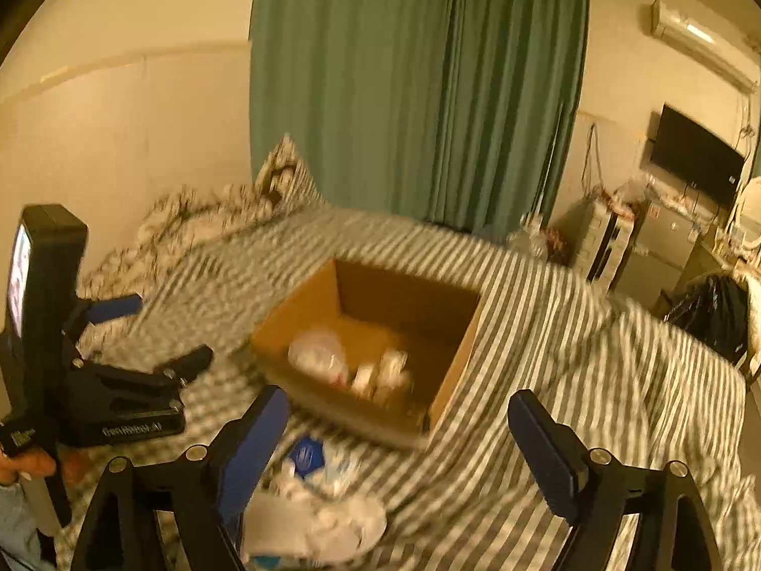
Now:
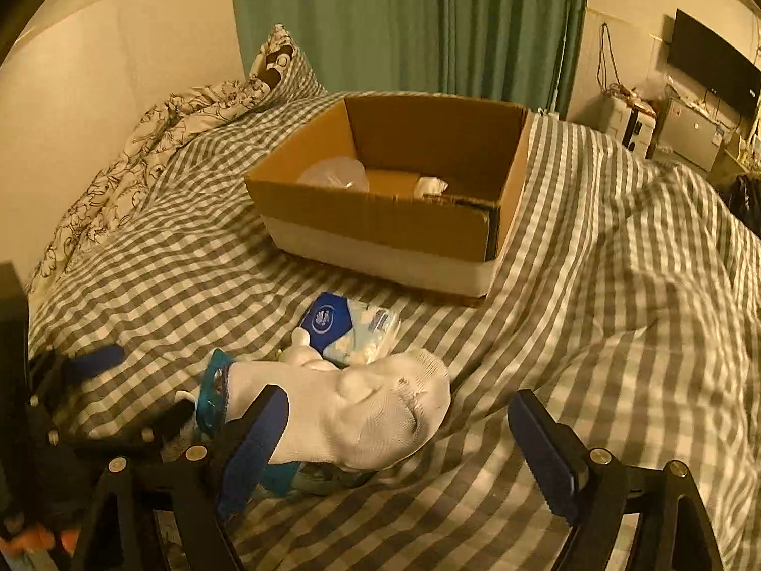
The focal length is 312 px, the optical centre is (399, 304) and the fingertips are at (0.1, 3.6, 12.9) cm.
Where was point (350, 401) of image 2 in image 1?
[321, 527]
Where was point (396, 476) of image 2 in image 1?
[349, 566]
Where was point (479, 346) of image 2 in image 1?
[414, 487]
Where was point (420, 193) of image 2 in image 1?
[381, 376]
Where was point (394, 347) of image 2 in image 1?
[354, 482]
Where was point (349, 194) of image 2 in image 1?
[328, 384]
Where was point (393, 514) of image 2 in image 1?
out of view
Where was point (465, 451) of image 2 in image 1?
[391, 557]
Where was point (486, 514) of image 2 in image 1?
out of view
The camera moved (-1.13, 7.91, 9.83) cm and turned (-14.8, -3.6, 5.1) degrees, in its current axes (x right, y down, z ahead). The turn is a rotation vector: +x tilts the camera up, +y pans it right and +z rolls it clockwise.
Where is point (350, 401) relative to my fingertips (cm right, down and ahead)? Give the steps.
Same point in image 1: (321, 527)
Lens distortion: too large to triangulate
Depth by eye ≈ 13.9 cm
Right of the camera ≈ -2.2 cm
Down from the camera ≈ 4.5 cm
From the fingertips = (right, down, depth) - fingertips = (-2.2, 4.5, 13.9) - (0.1, 3.6, 12.9) = (-2.3, 0.9, 1.0) cm
Is that point where the fingertips would close? maybe
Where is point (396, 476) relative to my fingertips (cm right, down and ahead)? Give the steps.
Same point in image 1: (349, 566)
Lens distortion: too large to triangulate
Depth by eye ≈ 16.3 cm
Right of the camera ≈ -0.2 cm
Down from the camera ≈ 10.1 cm
From the fingertips = (right, down, depth) - fingertips = (-0.2, 10.1, 16.3) - (0.1, 3.6, 12.9) = (-0.3, 6.5, 3.4) cm
Is that point where the fingertips would close? no
